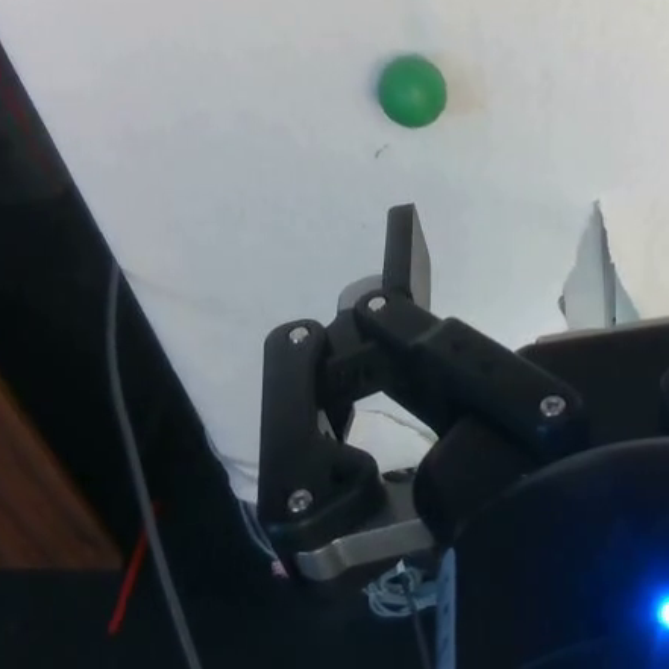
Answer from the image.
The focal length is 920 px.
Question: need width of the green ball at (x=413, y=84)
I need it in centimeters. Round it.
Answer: 4 cm

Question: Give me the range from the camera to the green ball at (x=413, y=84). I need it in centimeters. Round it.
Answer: 56 cm

